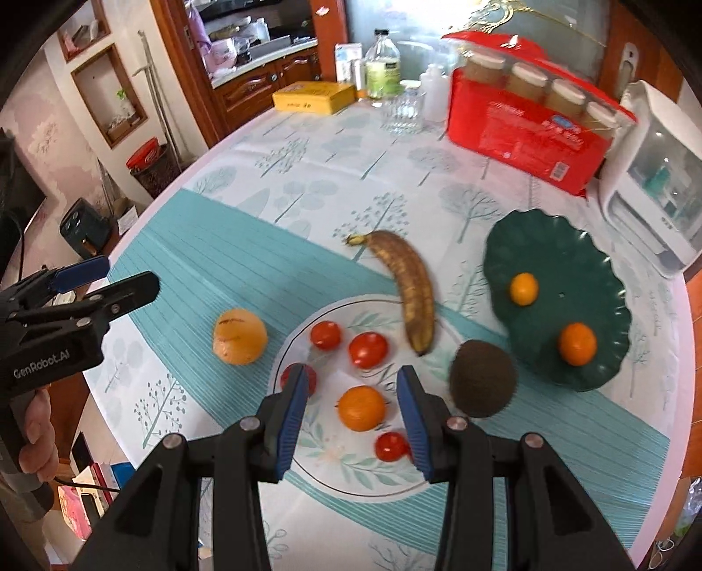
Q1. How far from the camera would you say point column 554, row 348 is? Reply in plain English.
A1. Relative to the camera, point column 554, row 348 sits at a depth of 22.8 centimetres.

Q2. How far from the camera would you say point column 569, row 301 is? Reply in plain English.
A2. Relative to the camera, point column 569, row 301 sits at a depth of 24.9 centimetres.

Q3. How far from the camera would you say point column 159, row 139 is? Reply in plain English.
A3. Relative to the camera, point column 159, row 139 sits at a depth of 97.1 centimetres.

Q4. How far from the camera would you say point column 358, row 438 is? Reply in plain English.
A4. Relative to the camera, point column 358, row 438 sits at a depth of 22.0 centimetres.

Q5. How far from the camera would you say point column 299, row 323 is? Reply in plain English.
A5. Relative to the camera, point column 299, row 323 sits at a depth of 27.5 centimetres.

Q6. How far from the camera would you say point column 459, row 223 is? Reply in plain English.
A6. Relative to the camera, point column 459, row 223 sits at a depth of 32.0 centimetres.

